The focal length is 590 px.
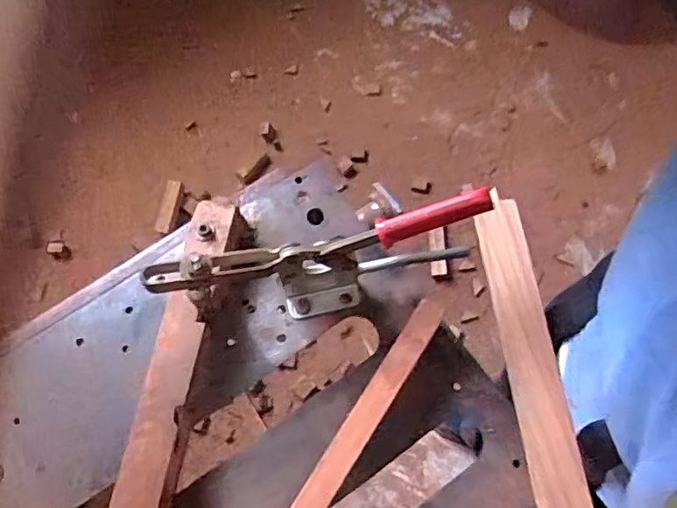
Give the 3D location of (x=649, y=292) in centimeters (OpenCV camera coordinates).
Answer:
(17.3, 2.2, 32.9)

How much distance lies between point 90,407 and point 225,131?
1147mm

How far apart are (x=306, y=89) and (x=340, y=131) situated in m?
0.172

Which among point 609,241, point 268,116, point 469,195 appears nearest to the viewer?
point 469,195

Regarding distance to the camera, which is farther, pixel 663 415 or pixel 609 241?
pixel 609 241

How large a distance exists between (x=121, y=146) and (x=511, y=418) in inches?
49.80

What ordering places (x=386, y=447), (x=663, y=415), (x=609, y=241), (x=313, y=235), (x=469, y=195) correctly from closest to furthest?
(x=663, y=415) → (x=469, y=195) → (x=386, y=447) → (x=313, y=235) → (x=609, y=241)

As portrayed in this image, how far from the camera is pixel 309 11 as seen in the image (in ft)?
5.727

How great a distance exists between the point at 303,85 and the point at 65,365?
1.260 meters

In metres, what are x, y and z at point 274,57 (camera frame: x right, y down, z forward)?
(-0.183, -0.562, 1.689)

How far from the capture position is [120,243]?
1435 millimetres

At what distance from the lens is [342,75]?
166.3cm

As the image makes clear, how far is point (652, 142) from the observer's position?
1.521 m

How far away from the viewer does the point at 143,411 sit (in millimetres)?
496

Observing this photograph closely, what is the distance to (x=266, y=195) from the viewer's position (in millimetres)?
614

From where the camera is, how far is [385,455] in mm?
514

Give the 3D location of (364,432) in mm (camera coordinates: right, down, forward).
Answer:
(22, 146, 484)

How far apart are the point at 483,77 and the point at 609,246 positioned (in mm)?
584

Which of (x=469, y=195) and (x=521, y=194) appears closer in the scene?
(x=469, y=195)

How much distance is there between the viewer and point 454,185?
60.38 inches

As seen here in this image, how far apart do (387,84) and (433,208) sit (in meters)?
1.272

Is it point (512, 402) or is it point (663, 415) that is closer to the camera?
point (663, 415)

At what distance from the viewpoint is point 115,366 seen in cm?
55.6
